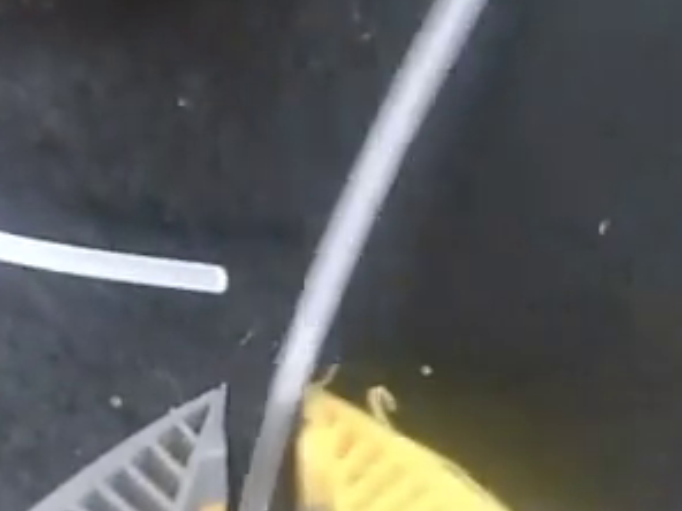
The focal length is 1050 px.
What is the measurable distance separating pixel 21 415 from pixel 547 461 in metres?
0.071

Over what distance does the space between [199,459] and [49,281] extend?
0.038 m

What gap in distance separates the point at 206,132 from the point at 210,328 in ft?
0.084

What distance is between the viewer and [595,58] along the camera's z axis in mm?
131

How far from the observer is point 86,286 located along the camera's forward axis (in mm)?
137

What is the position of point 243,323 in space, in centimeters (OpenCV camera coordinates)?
(-1.3, 0.9, 13.8)

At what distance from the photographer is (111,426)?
0.460 feet

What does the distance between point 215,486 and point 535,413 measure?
1.82 inches

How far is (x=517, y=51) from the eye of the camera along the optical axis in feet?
0.431

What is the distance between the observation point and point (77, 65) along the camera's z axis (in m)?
0.133

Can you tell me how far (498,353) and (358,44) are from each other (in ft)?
0.144

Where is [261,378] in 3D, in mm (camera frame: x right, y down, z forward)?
(-11, 16, 139)

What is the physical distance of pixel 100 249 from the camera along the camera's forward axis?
0.136 meters

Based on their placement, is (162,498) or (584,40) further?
(584,40)

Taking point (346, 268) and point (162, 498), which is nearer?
point (162, 498)

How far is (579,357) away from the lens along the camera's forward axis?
13.8cm

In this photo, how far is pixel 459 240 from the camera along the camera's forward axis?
0.135 metres

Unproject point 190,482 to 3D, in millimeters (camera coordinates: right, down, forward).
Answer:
(-16, 24, 110)

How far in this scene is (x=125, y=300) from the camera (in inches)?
5.41

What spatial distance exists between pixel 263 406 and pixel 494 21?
5.8cm

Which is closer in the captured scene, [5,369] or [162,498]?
[162,498]
